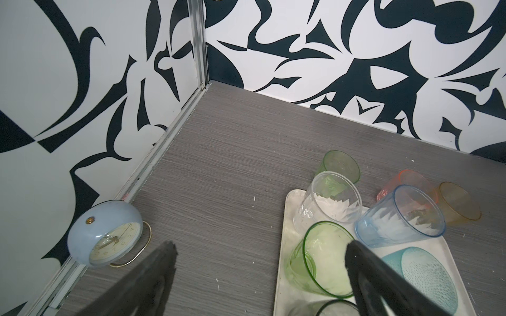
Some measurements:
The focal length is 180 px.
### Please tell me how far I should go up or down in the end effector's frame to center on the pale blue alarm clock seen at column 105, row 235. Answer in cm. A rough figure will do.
12 centimeters down.

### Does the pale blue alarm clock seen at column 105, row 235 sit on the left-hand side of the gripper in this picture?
yes

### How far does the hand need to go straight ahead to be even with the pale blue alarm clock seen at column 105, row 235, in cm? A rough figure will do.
11 centimeters forward.

